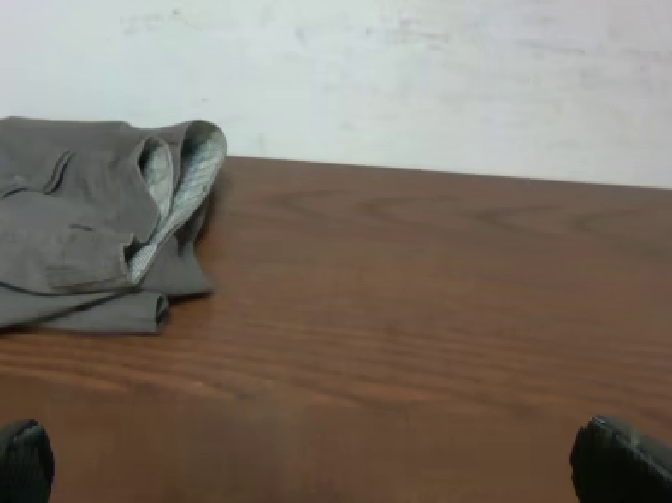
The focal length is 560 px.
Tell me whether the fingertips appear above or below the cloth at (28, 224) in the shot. Below.
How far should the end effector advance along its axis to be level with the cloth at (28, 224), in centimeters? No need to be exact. ~26cm.
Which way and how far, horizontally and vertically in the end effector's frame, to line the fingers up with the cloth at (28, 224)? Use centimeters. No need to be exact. Left by 19cm; down by 7cm.
